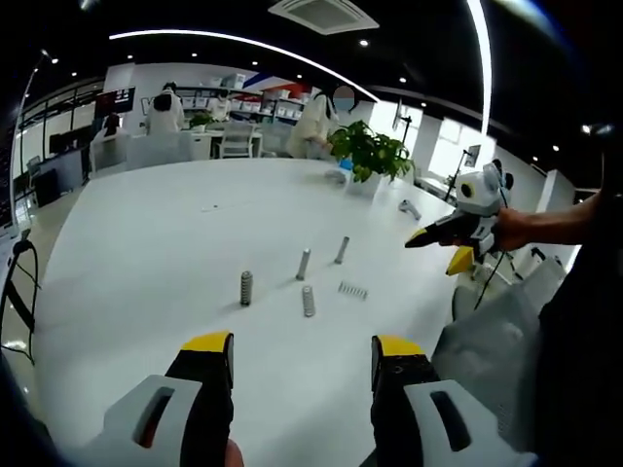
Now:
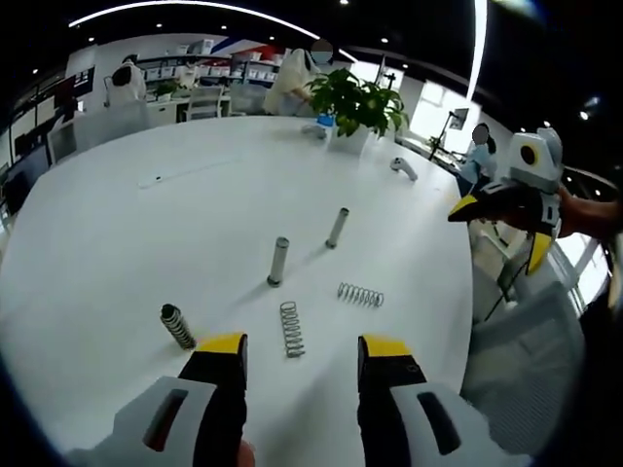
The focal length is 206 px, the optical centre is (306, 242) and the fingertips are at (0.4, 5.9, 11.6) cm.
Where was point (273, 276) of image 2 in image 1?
[299, 274]
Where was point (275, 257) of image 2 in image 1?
[302, 261]
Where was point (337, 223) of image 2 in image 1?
[342, 247]
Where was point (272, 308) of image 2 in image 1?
[297, 292]
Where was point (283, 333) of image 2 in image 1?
[303, 307]
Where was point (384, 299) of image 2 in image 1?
[369, 295]
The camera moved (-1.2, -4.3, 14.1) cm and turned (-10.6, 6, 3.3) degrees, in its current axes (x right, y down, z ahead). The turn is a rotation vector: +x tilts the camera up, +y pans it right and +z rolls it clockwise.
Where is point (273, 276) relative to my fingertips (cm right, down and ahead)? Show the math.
Match in image 1: (299, 274)
Lens distortion: small
With the camera's turn undone = (299, 274) rotated by (10.6, -6, -3.3) degrees = (278, 237)
Parallax in y = 237 − 276 = -39 px
Pixels from centre = 237 − 242 = -5 px
Depth = (focal length × move down − pixels from centre × move ahead) ÷ parallax = (206 × (-4.3) − (-5) × 14.1) ÷ (-39) = (-885.8 − (-70.5)) ÷ (-39) = -815.3 ÷ (-39) = 20.9 cm
Right of the camera ≈ -3.4 cm
Down from the camera ≈ 3.6 cm
Offset = (right, down, depth) − fingertips = (-3.4, 3.6, 20.9) − (0.4, 5.9, 11.6) = (-3.8, -2.3, 9.3) cm
Between the fingers? no
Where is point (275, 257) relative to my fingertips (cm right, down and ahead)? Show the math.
Match in image 1: (302, 261)
Lens distortion: small
With the camera's turn undone = (302, 261) rotated by (10.6, -6, -3.3) degrees = (280, 224)
Parallax in y = 224 − 257 = -33 px
Pixels from centre = 224 − 242 = -18 px
Depth = (focal length × move down − pixels from centre × move ahead) ÷ parallax = (206 × (-4.3) − (-18) × 14.1) ÷ (-33) = (-885.8 − (-253.8)) ÷ (-33) = -632 ÷ (-33) = 19.2 cm
Right of the camera = (x − centre x) × depth ÷ focal length = (275 − 306) × 19.2 ÷ 206 = -2.9 cm
Down from the camera = (y − centre y) × depth ÷ focal length = (257 − 242) × 19.2 ÷ 206 = 1.4 cm
Offset = (right, down, depth) − fingertips = (-2.9, 1.4, 19.2) − (0.4, 5.9, 11.6) = (-3.3, -4.5, 7.6) cm
Between the fingers? no
